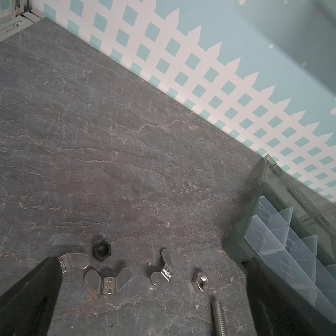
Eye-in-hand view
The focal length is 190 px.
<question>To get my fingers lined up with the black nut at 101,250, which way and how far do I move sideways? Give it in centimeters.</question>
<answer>Left 6.3 cm</answer>
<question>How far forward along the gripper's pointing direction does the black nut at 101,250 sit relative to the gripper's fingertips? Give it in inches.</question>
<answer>4.4 in</answer>
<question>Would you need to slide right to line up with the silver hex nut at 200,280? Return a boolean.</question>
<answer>True</answer>
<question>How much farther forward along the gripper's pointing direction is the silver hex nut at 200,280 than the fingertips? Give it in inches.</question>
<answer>4.6 in</answer>
